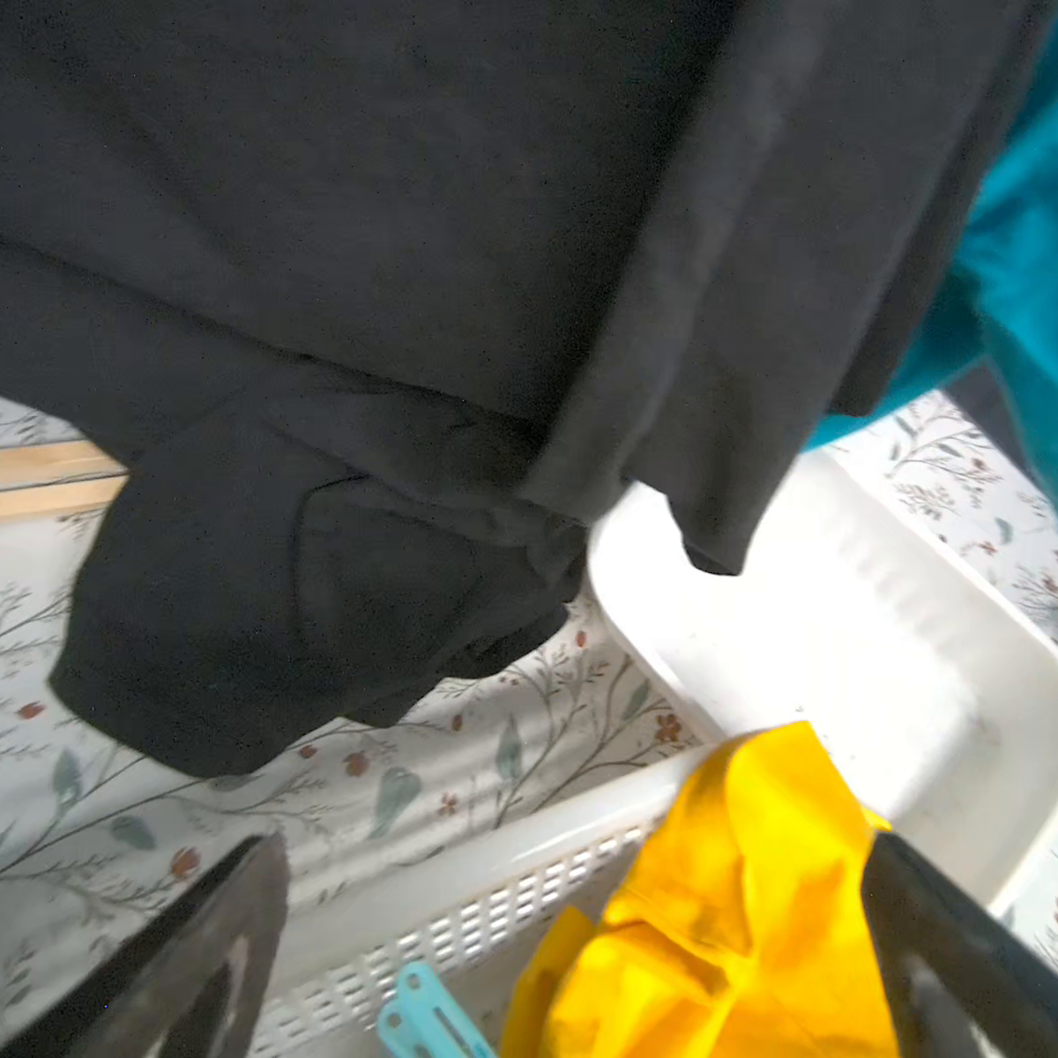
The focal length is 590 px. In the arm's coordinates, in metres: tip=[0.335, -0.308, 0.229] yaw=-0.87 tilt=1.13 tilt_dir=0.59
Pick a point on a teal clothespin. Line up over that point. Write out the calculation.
Teal clothespin: pixel (423, 1023)
Going straight down, the gripper lands at: (473, 948)
Offset right in the picture ≈ -0.017 m
Offset up in the picture ≈ -0.020 m
Picture right, in the arm's axes = (cos(yaw), sin(yaw)) = (cos(-0.87), sin(-0.87)) = (0.645, -0.764)
Picture up, in the arm's axes = (-sin(yaw), cos(yaw)) = (0.764, 0.645)
Move = offset right × picture right + offset up × picture up = -0.017 × (0.645, -0.764) + (-0.020) × (0.764, 0.645) = (-0.026, 0.000) m
Goal = tip + move = (0.335, -0.308) + (-0.026, 0.000) = (0.309, -0.308) m
Length of the move = √((-0.026)² + 0.000²) = 0.026 m
Lined up to begin with (within 0.02 m)? 0.026 ≥ 0.02, so no
